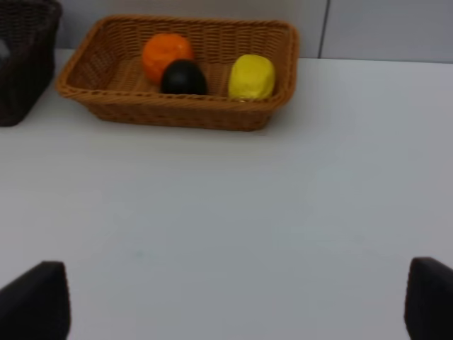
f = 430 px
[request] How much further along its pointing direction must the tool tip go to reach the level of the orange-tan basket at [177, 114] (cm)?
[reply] 41.3 cm
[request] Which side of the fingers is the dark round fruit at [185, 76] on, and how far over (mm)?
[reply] 52 mm to the left
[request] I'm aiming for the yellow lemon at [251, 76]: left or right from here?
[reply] right
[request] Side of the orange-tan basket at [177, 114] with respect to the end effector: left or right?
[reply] left
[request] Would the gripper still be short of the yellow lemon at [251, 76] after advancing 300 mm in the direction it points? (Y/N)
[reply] Y
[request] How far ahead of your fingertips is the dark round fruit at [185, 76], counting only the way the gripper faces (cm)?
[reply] 42.3 cm
